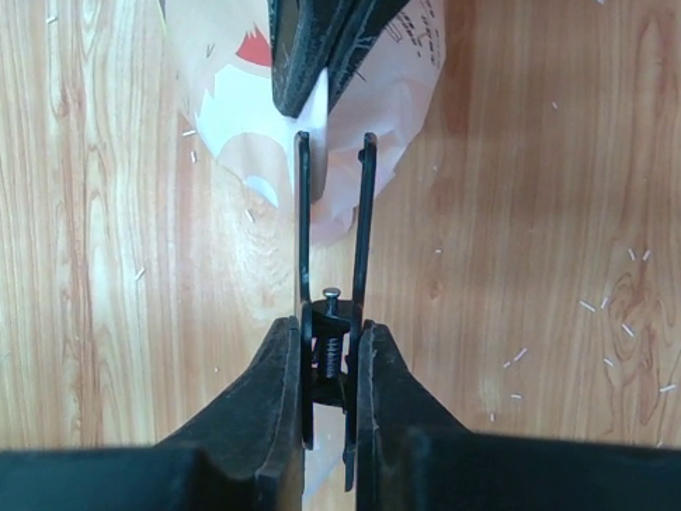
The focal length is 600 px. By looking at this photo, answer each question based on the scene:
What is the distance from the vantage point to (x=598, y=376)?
32.1 centimetres

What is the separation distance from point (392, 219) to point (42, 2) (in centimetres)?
21.6

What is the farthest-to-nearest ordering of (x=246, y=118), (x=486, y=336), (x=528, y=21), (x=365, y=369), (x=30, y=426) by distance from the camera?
(x=30, y=426) > (x=486, y=336) > (x=528, y=21) > (x=246, y=118) > (x=365, y=369)

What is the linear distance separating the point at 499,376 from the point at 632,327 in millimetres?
73

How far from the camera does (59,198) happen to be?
329 millimetres

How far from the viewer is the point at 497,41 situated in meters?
0.30

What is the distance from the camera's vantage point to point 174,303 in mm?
333

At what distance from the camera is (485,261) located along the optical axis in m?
0.32

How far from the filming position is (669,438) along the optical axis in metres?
0.32

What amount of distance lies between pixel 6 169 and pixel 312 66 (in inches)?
10.07

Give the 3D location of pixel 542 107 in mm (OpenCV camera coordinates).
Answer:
(100, -74, 302)

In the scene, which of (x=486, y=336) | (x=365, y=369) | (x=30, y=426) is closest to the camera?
(x=365, y=369)

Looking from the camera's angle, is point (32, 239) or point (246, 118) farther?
point (32, 239)

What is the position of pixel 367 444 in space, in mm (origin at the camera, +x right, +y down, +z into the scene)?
(3, 24, 78)

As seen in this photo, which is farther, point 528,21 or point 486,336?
point 486,336

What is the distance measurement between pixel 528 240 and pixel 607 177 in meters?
0.05

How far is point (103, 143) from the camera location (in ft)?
1.06

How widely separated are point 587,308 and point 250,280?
17.9cm

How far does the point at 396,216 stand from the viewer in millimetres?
316

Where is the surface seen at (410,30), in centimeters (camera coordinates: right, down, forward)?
(2.2, -7.2, 19.4)

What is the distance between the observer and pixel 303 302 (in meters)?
0.14

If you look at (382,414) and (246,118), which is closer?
(382,414)
